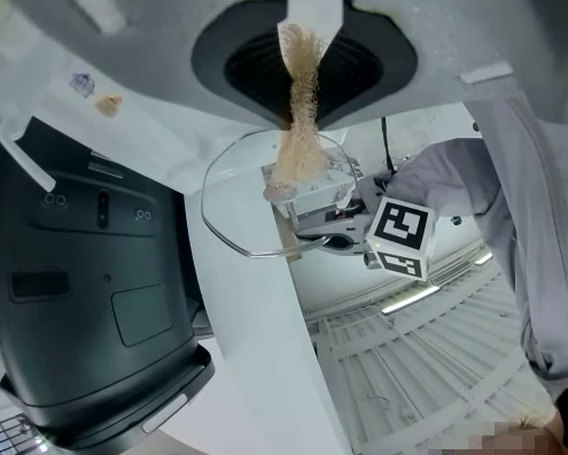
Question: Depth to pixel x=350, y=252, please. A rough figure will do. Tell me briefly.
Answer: Somewhere near 27 cm.

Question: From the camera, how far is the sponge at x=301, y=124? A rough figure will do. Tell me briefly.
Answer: The sponge at x=301, y=124 sits about 9 cm away.

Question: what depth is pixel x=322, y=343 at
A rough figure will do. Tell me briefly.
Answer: Maybe 255 cm.

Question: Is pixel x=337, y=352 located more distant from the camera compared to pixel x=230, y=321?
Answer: yes

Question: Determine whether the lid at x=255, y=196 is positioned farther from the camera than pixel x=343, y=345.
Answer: no

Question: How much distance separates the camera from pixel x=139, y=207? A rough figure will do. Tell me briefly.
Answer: I'd estimate 41 cm.

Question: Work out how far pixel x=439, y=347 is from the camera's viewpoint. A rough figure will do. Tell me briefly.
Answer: About 154 cm.

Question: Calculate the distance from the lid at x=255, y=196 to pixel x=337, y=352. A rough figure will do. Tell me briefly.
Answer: It comes to 294 cm.

